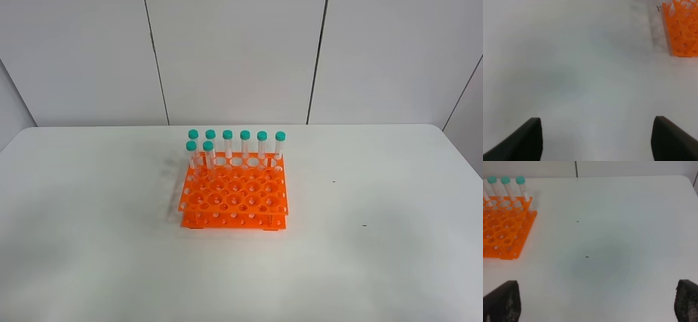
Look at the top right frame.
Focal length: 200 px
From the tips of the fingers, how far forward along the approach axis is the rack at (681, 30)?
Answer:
Roughly 33.1 centimetres.
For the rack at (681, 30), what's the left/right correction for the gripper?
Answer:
18.3 centimetres to the right.
